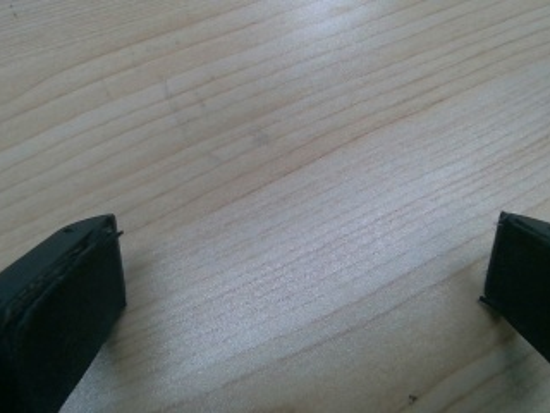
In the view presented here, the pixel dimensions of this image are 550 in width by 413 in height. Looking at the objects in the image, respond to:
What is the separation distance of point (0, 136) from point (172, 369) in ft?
0.309

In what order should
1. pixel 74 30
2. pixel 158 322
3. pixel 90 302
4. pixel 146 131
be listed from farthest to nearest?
1. pixel 74 30
2. pixel 146 131
3. pixel 158 322
4. pixel 90 302

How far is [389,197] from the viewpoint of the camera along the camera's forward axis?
0.362 ft

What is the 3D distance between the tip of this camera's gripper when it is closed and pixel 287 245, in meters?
0.011

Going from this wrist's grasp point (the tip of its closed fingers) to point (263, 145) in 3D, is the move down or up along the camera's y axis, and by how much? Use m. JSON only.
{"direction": "up", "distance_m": 0.027}

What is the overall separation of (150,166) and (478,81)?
11.5cm

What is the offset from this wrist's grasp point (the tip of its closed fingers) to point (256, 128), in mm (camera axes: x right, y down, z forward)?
(-12, -33, 7)

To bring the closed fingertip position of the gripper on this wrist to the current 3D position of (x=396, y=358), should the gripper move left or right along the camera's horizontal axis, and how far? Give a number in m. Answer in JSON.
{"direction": "right", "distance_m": 0.023}

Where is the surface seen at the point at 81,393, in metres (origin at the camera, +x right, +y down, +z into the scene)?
(-0.046, 0.044, 0.087)

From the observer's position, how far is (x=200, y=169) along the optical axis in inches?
4.48

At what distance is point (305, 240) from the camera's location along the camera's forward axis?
0.342 feet

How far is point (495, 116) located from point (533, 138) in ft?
0.043

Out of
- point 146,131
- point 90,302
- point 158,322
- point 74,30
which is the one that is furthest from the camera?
point 74,30

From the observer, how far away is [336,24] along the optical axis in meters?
0.143

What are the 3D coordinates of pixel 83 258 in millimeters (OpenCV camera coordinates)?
(-37, 10, 70)

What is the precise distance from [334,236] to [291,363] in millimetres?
35

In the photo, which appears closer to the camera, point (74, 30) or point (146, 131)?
point (146, 131)

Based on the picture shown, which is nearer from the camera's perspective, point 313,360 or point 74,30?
point 313,360

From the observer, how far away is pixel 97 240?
75 mm

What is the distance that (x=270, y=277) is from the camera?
0.100 meters

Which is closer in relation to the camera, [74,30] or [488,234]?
[488,234]

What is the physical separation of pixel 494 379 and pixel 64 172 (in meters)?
0.130

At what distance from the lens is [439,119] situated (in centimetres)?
12.3

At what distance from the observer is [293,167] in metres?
0.114

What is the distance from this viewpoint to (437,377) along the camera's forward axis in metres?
0.089

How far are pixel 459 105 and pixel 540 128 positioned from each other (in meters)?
0.026

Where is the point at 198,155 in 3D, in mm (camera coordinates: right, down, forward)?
(-24, -16, 116)
